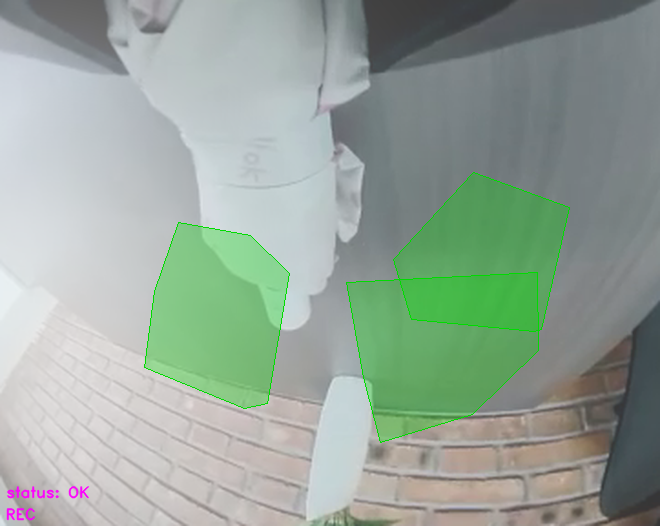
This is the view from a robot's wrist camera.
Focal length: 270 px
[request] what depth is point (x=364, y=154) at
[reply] 0.130 meters
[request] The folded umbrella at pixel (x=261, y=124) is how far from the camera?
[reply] 0.081 meters
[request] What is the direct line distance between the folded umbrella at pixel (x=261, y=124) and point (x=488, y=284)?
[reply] 0.195 meters
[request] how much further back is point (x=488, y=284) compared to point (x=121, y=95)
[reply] 0.101 meters
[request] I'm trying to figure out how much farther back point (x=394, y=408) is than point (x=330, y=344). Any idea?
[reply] 0.228 meters
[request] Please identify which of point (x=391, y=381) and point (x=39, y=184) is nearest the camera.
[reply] point (x=39, y=184)
